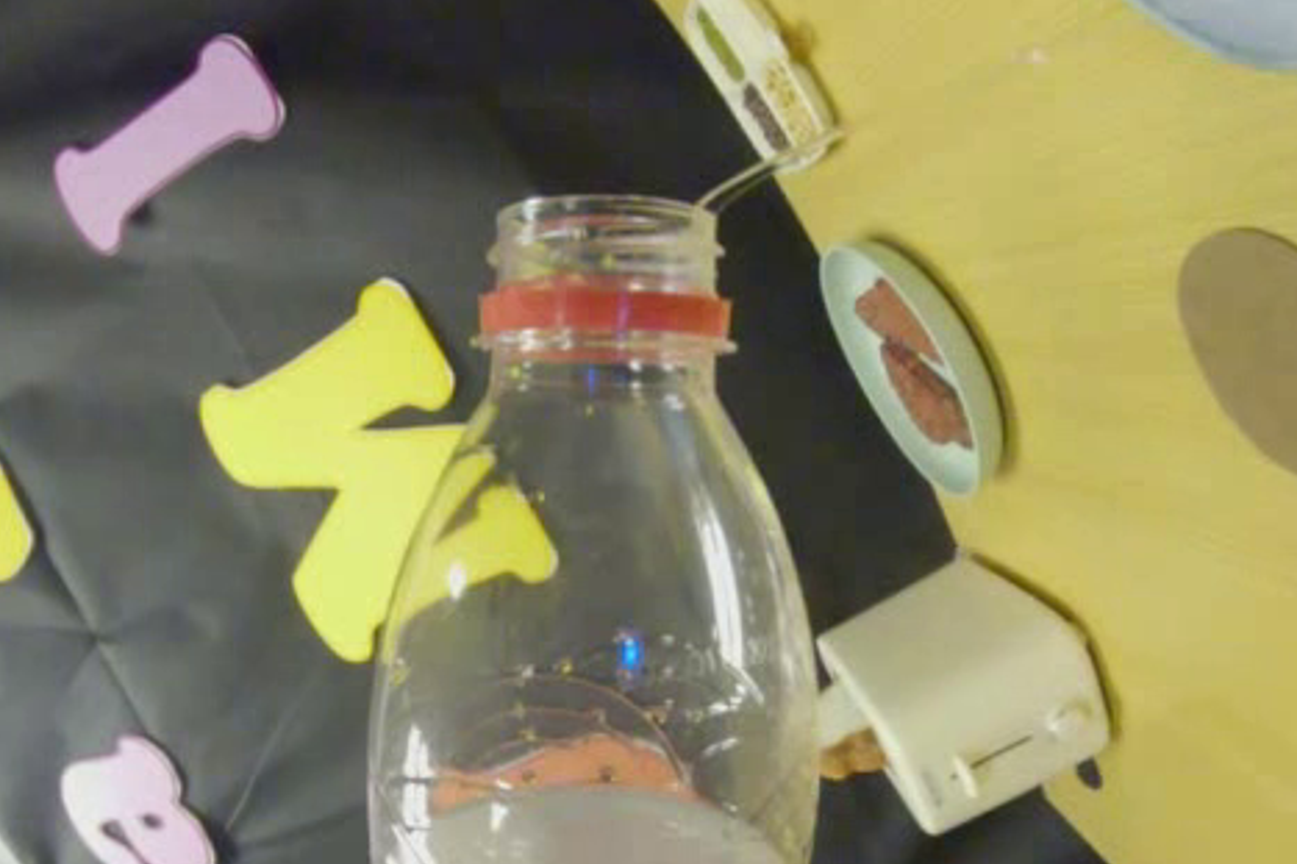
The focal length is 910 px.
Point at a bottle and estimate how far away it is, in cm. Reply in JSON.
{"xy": [587, 687], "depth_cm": 9.5}
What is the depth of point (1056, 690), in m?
0.48
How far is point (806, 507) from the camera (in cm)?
75.1
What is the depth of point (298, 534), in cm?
86.3
